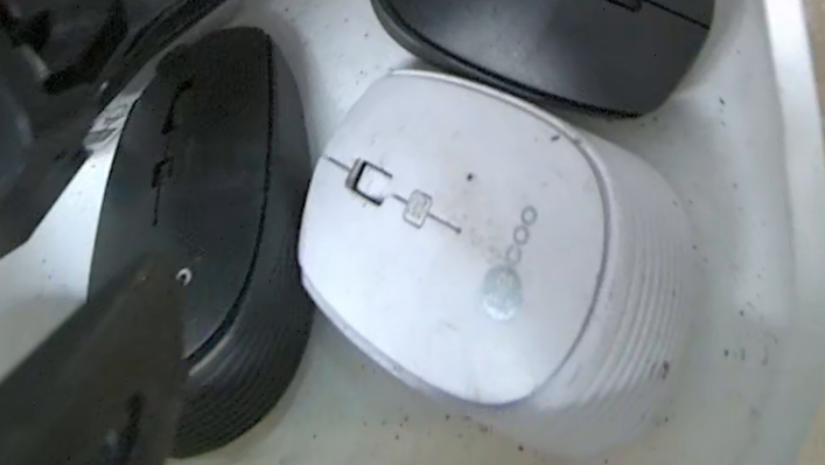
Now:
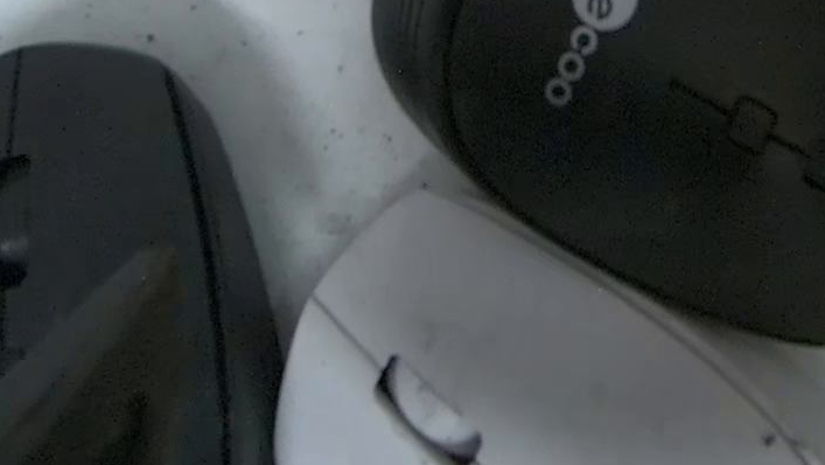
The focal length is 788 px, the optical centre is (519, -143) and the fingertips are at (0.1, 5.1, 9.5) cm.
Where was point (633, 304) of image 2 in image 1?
[488, 94]
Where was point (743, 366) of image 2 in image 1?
[554, 114]
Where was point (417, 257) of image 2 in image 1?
[375, 105]
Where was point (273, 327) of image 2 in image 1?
[306, 179]
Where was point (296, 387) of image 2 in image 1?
[311, 203]
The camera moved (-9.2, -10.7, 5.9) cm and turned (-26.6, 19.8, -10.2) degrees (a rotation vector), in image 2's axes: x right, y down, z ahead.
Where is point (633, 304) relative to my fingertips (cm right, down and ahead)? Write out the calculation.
In image 1: (488, 94)
Lens distortion: small
Corrected for the turn = (488, 94) rotated by (26.6, -19.8, 10.2) degrees = (190, -314)
Shift in y = -314 - 304 = -618 px
Pixels from centre = -314 - (-143) = -171 px
Depth = (focal length * move down - pixels from centre * move ahead) / shift = (788 * (-10.7) - (-171) * 5.9) / (-618) = (-8431.6 - (-1008.9)) / (-618) = -7422.7 / (-618) = 12.0 cm
Right of the camera ~ 1.7 cm
Down from the camera ~ 6.4 cm
Offset = (right, down, depth) - fingertips = (1.7, 6.4, 12.0) - (0.1, 5.1, 9.5) = (1.6, 1.3, 2.5) cm
Between the fingers? no
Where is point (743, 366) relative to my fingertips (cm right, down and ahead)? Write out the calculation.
In image 1: (554, 114)
Lens distortion: small
Corrected for the turn = (554, 114) rotated by (26.6, -19.8, 10.2) degrees = (261, -283)
Shift in y = -283 - 366 = -649 px
Pixels from centre = -283 - (-143) = -140 px
Depth = (focal length * move down - pixels from centre * move ahead) / shift = (788 * (-10.7) - (-140) * 5.9) / (-649) = (-8431.6 - (-826)) / (-649) = -7605.6 / (-649) = 11.7 cm
Right of the camera ~ 3.3 cm
Down from the camera ~ 7.1 cm
Offset = (right, down, depth) - fingertips = (3.3, 7.1, 11.7) - (0.1, 5.1, 9.5) = (3.2, 2.0, 2.2) cm
Between the fingers? no
